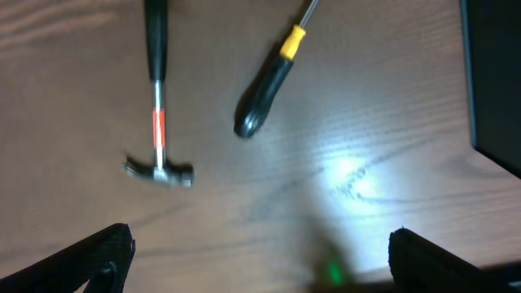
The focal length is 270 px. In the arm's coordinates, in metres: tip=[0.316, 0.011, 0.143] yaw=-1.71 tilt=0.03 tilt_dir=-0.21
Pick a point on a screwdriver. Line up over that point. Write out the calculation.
Screwdriver: at (252, 113)
Going straight down, the gripper lands at: (261, 118)
Offset right in the picture: about -0.007 m
Offset up in the picture: about 0.005 m
Picture right, in the arm's axes = (cos(yaw), sin(yaw)) = (cos(-1.71), sin(-1.71)) = (-0.139, -0.990)
Picture up, in the arm's axes = (-sin(yaw), cos(yaw)) = (0.990, -0.139)
Move = offset right * picture right + offset up * picture up = -0.007 * (-0.139, -0.990) + 0.005 * (0.990, -0.139) = (0.006, 0.006) m
New position = tip + move = (0.316, 0.011) + (0.006, 0.006) = (0.322, 0.017) m
Distance to move = sqrt(0.006^2 + 0.006^2) = 0.008 m
Lined up before moving (within 0.02 m)? 0.008 < 0.02, so yes
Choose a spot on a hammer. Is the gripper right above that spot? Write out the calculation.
Hammer: at (172, 175)
Going straight down, the gripper lands at: (261, 118)
Offset right in the picture: about -0.085 m
Offset up in the picture: about -0.061 m
Picture right, in the arm's axes = (cos(yaw), sin(yaw)) = (cos(-1.71), sin(-1.71)) = (-0.139, -0.990)
Picture up, in the arm's axes = (-sin(yaw), cos(yaw)) = (0.990, -0.139)
Move = offset right * picture right + offset up * picture up = -0.085 * (-0.139, -0.990) + (-0.061) * (0.990, -0.139) = (-0.049, 0.093) m
New position = tip + move = (0.316, 0.011) + (-0.049, 0.093) = (0.267, 0.104) m
Distance to move = sqrt((-0.049)^2 + 0.093^2) = 0.105 m
Lined up (within 0.02 m)? 0.105 >= 0.02, so no
